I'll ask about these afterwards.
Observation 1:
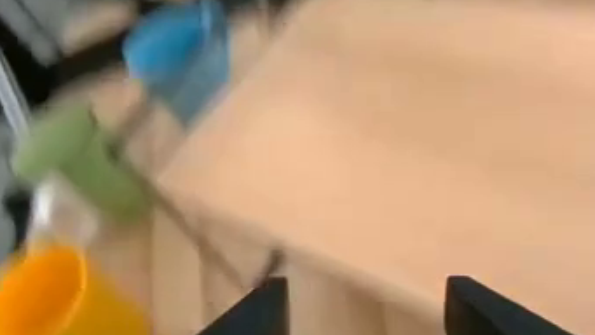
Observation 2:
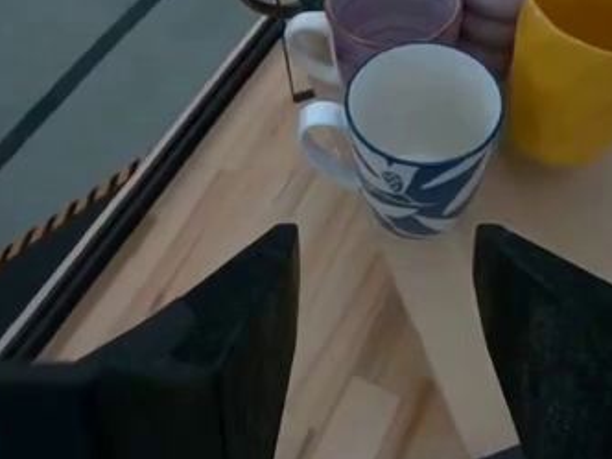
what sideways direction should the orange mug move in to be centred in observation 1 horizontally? right
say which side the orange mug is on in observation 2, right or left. right
